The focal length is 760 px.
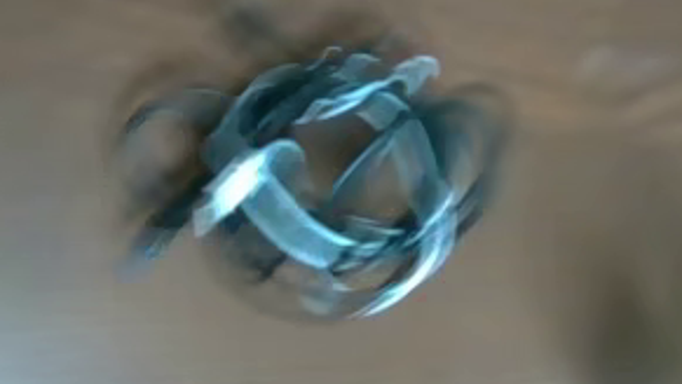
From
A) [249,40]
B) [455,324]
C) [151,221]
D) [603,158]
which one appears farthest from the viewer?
[603,158]

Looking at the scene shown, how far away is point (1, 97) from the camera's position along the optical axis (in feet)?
0.930

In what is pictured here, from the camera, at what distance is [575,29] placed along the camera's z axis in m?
0.455

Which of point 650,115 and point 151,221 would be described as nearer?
point 151,221

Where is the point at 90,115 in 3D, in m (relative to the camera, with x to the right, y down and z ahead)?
(-0.099, -0.030, 0.301)

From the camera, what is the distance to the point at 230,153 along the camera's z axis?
0.301 m

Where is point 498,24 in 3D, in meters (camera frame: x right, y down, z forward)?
(0.087, -0.093, 0.420)

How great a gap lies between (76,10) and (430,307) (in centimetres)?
21.8

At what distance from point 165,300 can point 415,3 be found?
0.195m

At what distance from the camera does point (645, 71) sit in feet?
1.608

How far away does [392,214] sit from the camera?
37.8cm

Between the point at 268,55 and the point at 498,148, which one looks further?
the point at 498,148

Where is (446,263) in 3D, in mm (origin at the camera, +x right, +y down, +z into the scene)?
(54, 37, 396)

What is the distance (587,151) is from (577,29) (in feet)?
0.241

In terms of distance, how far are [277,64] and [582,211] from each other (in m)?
0.213

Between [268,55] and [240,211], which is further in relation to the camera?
[268,55]

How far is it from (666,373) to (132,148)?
0.372 meters

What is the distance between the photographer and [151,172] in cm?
31.4

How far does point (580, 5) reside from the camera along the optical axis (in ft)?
1.500

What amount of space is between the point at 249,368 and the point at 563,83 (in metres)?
0.249

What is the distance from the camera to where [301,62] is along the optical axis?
0.354 metres

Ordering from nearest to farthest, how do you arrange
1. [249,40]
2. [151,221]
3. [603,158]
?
[151,221], [249,40], [603,158]

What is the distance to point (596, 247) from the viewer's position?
458 mm
